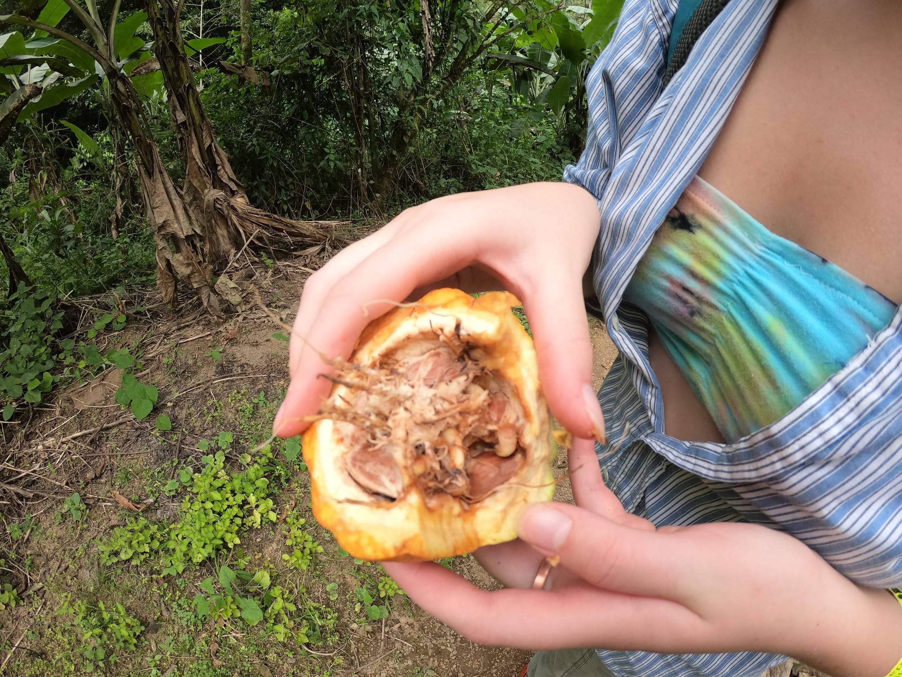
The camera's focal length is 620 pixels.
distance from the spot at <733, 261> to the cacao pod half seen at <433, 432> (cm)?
10.3 cm.
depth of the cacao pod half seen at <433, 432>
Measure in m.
0.182 m.
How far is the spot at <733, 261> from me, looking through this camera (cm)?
18.5 cm.
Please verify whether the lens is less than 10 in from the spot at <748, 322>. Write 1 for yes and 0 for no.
1
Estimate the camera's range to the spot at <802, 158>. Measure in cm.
17.6 cm.
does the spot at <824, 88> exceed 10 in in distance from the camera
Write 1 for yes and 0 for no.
0
